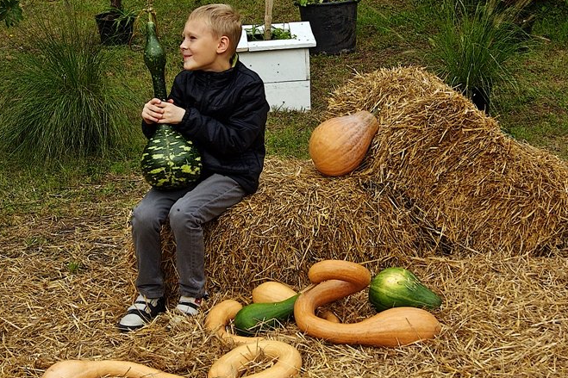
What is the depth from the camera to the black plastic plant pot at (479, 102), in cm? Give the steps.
Opposite edges: (470, 89), (489, 111)
Real size across the view ≈ 23.2 cm
Apparent size = √((489 - 470)² + (111 - 89)²) = 29 px
Focal length ≈ 850 px
Depth = focal length × real size / apparent size = 850 × 23.2 / 29 = 680.0 cm
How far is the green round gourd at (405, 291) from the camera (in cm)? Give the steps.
Opposite edges: (368, 299), (440, 296)
Real size across the view ≈ 33.2 cm
Apparent size = √((440 - 368)² + (299 - 296)²) = 72 px
Depth = focal length × real size / apparent size = 850 × 33.2 / 72 = 391.9 cm
